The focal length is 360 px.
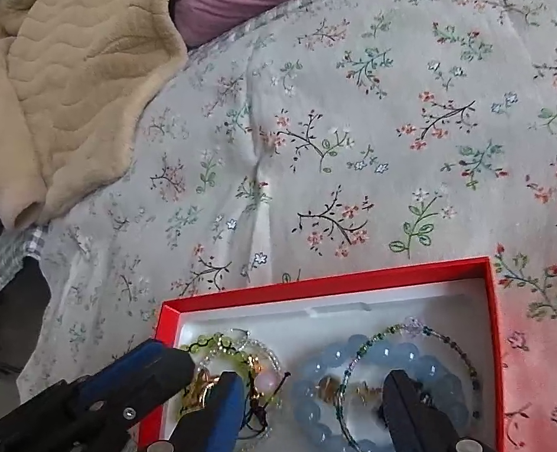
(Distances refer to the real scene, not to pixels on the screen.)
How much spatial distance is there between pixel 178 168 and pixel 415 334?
29.7cm

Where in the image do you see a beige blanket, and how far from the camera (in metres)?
(77, 68), 0.513 metres

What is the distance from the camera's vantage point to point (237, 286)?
0.832 ft

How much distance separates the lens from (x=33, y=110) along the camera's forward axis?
0.59m

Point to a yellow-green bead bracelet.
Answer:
(219, 348)

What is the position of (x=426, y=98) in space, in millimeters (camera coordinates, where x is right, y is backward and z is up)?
(106, -244, 98)

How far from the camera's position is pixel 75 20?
586 millimetres

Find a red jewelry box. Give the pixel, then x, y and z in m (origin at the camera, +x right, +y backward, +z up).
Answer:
(325, 283), at (0.021, -0.160, -0.026)

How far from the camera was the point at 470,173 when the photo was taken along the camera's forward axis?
19.8 centimetres

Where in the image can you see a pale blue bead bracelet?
(313, 404)

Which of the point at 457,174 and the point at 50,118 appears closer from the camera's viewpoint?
the point at 457,174

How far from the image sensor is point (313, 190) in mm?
263

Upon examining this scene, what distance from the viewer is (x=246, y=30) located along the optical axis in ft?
1.39

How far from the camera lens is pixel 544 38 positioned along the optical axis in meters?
0.20

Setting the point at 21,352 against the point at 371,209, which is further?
the point at 21,352

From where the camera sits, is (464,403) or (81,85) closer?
(464,403)

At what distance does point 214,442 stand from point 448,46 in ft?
0.97

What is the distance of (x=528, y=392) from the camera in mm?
127

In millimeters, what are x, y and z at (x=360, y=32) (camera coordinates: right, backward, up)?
(67, -288, 175)

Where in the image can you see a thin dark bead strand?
(451, 343)

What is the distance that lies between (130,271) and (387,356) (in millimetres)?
277

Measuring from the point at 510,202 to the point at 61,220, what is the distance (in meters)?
0.62
